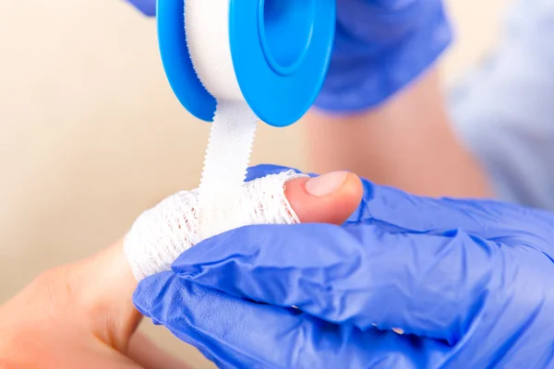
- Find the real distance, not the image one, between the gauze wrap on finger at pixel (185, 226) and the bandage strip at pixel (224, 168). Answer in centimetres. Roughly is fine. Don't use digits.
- two centimetres
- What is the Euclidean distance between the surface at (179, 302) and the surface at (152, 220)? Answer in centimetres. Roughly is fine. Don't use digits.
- three centimetres
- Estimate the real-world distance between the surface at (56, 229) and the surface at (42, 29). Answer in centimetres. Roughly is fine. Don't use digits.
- nine centimetres
